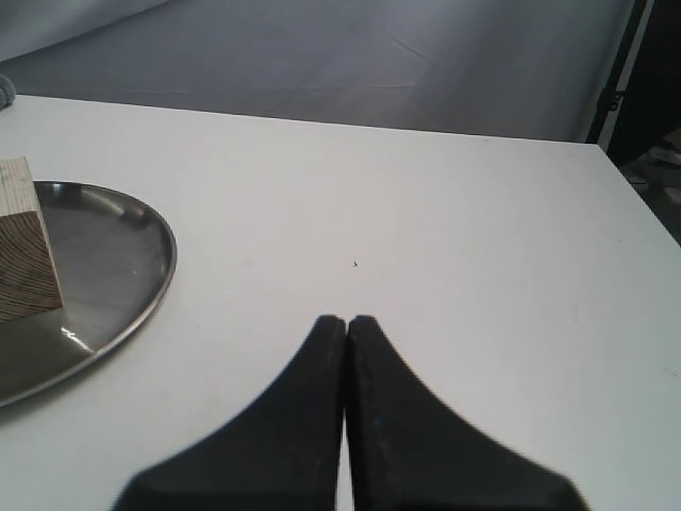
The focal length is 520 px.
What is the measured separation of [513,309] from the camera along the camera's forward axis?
15.66 inches

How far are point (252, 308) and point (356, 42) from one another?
26.87 inches

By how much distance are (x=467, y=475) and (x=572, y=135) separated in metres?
1.06

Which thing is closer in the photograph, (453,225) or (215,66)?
(453,225)

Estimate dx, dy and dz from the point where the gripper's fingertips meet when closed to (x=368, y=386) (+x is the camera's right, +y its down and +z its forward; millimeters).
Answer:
(3, -8, -33)

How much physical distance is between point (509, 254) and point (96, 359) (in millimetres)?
330

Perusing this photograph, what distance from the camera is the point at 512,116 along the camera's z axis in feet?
3.21

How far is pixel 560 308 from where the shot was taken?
0.40 m

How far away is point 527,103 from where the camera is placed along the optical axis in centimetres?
96.5

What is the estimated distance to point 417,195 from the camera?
53.3cm

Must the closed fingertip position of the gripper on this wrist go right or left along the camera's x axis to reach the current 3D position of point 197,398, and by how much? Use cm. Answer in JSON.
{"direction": "left", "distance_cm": 8.4}

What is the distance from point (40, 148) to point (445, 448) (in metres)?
0.59

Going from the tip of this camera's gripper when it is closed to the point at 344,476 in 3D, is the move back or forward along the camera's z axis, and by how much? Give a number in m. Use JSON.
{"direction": "forward", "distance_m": 0.131}

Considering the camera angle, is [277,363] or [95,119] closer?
[277,363]

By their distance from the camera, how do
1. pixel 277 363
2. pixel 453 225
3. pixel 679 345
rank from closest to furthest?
1. pixel 277 363
2. pixel 679 345
3. pixel 453 225

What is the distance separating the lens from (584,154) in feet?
2.12

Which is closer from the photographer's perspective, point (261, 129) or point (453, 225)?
point (453, 225)

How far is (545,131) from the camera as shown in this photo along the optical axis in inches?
39.41

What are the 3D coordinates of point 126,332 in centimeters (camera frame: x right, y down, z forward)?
(-13.3, 6.1, 33.0)

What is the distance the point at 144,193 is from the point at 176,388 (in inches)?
9.37

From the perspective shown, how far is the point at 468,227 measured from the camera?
48.8cm

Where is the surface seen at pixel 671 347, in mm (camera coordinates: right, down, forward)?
(238, 81, 379)

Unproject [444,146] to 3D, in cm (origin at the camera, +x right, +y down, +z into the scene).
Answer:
(12.7, -10.6, 63.4)

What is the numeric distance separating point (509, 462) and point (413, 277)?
360mm

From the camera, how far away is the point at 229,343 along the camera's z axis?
0.34 meters

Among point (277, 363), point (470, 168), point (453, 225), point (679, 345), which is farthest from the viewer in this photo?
point (470, 168)

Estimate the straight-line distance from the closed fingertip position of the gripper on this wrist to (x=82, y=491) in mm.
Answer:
210
